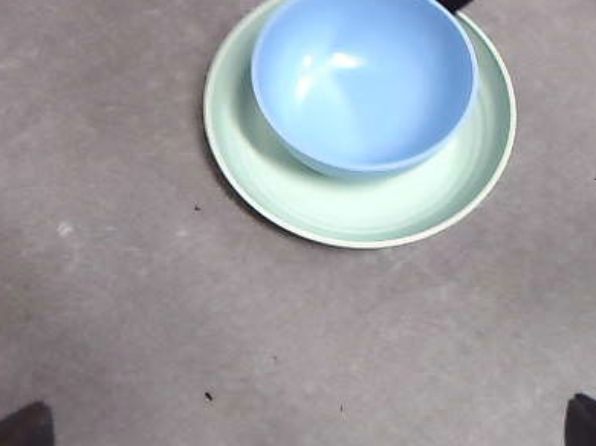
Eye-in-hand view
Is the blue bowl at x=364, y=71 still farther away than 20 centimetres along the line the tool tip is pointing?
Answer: Yes
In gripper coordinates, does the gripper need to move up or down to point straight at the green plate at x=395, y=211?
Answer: down
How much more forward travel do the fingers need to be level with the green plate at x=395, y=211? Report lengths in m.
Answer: 0.326
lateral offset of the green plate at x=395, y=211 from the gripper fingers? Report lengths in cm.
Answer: right 5.2
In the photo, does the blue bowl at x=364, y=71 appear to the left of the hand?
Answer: No
